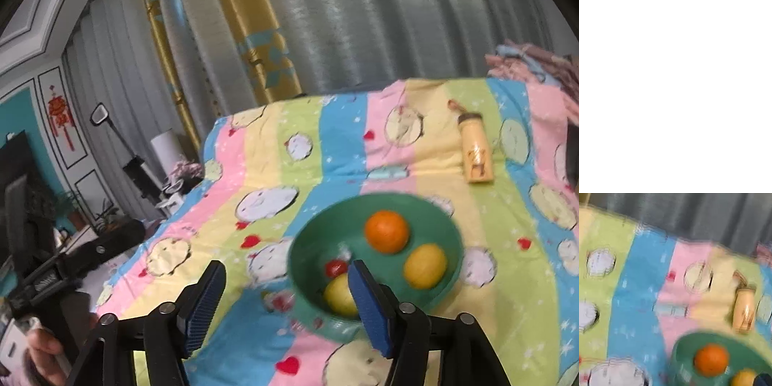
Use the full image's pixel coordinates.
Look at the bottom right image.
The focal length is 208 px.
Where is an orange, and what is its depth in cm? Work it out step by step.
Position in the image: (711, 359)
Edges: (705, 375), (717, 344)
Span in pixels = √((717 − 705)² + (375 − 344)²) = 33 px
Real span ≈ 6.3 cm
Depth = focal length × real span ÷ span in pixels = 208 × 6.3 ÷ 33 = 39.7 cm
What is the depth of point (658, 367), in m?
0.38
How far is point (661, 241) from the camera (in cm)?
57.4
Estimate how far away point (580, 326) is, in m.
0.40
